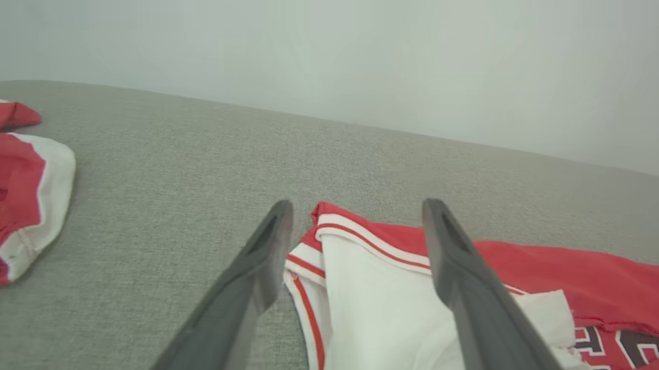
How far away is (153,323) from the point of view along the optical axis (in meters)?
0.163

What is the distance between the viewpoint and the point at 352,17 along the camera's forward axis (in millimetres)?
490

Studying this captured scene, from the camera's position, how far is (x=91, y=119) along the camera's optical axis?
0.305 meters

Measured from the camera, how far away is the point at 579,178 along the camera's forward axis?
0.415m

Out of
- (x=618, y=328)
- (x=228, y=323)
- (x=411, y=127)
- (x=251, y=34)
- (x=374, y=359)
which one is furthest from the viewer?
(x=411, y=127)

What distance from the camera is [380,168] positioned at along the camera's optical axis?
1.033 ft

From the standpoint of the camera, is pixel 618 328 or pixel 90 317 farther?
pixel 618 328

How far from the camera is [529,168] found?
1.322ft

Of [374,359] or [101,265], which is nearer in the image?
[374,359]

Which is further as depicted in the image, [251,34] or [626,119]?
[626,119]

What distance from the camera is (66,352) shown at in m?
0.147

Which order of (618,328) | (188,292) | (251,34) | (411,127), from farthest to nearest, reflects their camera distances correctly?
(411,127), (251,34), (618,328), (188,292)

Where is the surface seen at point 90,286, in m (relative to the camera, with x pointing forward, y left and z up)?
(0.172, 0.124, -0.053)

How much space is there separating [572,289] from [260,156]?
0.266m

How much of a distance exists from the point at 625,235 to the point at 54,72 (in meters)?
0.771

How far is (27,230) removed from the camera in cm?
16.9

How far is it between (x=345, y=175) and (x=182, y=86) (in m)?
0.366

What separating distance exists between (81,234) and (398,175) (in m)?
0.244

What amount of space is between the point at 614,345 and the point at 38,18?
72.9cm

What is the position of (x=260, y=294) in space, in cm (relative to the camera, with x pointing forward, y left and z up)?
(8.3, 1.8, -2.8)

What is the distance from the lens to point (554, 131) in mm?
616

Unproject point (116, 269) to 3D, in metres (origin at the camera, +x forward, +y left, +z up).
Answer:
(0.183, 0.117, -0.046)

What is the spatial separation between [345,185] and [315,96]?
308mm
